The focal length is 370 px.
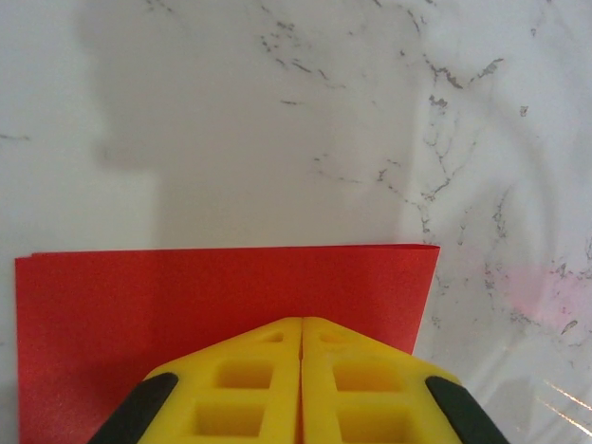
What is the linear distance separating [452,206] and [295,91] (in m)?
0.062

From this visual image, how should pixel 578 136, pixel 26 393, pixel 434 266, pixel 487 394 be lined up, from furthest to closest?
pixel 487 394 > pixel 578 136 > pixel 434 266 > pixel 26 393

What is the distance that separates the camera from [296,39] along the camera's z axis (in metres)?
0.071

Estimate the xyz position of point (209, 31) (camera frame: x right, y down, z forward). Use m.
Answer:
(-0.015, -0.033, 0.063)

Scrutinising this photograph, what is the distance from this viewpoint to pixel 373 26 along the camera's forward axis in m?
0.079

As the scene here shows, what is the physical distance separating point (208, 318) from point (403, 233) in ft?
0.185

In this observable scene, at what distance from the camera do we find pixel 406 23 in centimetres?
8.3

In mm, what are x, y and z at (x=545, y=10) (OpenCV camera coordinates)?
(72, -61, 106)

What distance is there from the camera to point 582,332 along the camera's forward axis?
0.640 ft

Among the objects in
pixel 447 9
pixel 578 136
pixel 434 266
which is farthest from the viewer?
pixel 578 136

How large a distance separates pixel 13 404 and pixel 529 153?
15.0 cm

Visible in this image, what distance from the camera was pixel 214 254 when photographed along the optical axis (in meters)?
0.074

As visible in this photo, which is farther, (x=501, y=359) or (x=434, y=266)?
(x=501, y=359)

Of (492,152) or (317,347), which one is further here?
(492,152)

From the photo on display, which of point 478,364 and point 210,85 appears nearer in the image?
point 210,85

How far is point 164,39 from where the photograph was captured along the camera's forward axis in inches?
2.36

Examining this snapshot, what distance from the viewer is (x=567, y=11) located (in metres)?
0.111

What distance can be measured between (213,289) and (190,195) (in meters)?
0.020

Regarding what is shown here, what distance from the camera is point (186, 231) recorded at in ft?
0.232

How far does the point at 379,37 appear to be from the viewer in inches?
3.17

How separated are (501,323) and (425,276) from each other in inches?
2.39

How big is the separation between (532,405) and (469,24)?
18.9 centimetres

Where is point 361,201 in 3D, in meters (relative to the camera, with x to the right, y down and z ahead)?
(0.016, -0.005, 0.091)
